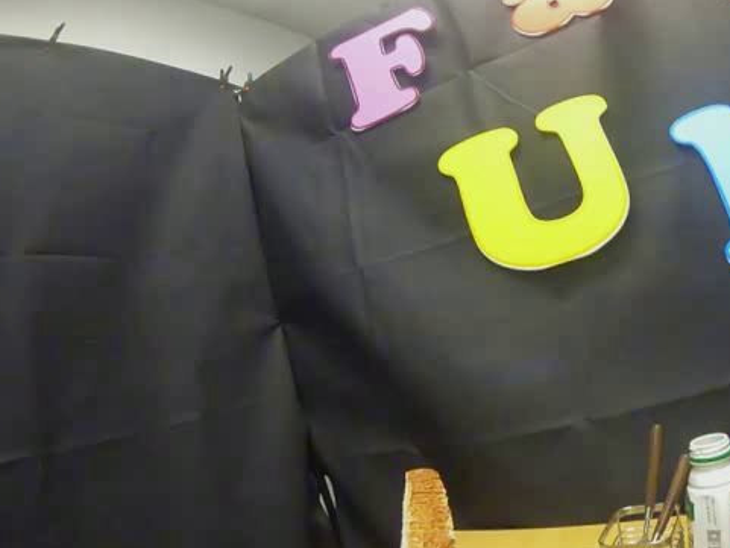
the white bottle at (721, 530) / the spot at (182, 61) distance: 2.32 m
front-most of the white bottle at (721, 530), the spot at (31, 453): The white bottle at (721, 530)
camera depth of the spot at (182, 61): 1.86 m
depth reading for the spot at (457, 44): 1.01 m
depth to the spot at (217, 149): 1.23 m
